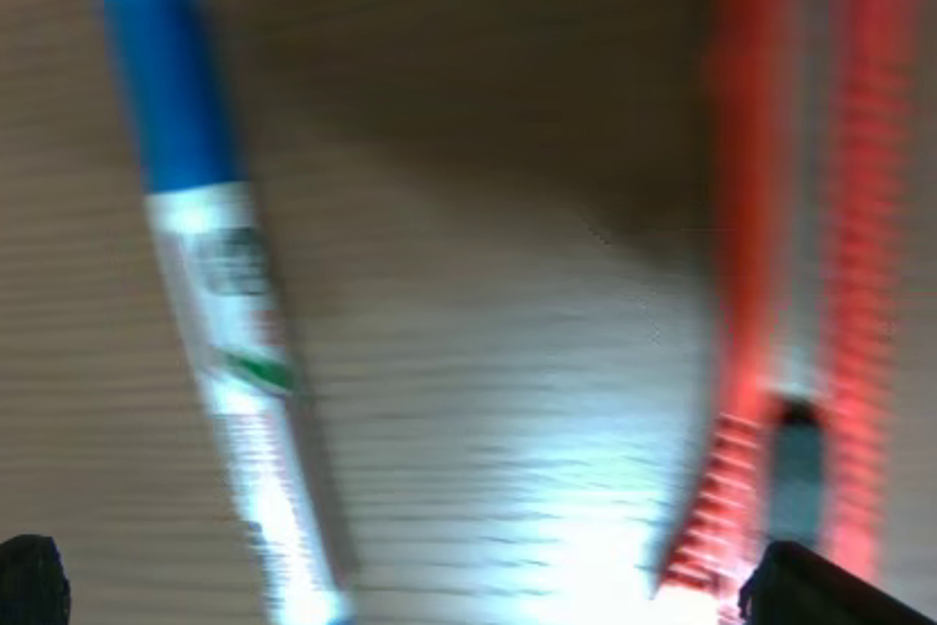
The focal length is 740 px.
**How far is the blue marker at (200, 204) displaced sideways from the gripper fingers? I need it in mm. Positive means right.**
-36

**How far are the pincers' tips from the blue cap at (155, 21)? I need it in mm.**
105

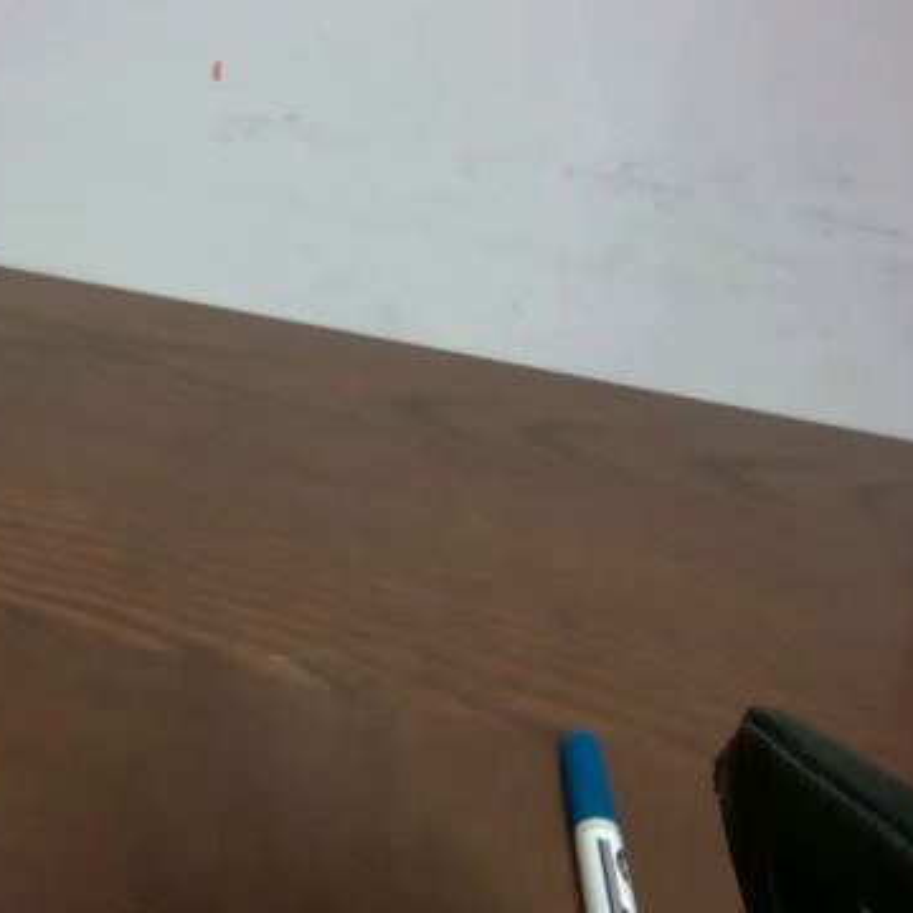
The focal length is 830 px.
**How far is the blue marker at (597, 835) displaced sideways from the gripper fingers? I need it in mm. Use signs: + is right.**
85

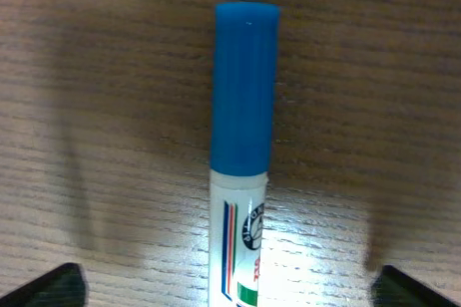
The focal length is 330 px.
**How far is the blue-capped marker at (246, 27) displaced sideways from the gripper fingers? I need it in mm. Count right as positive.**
5

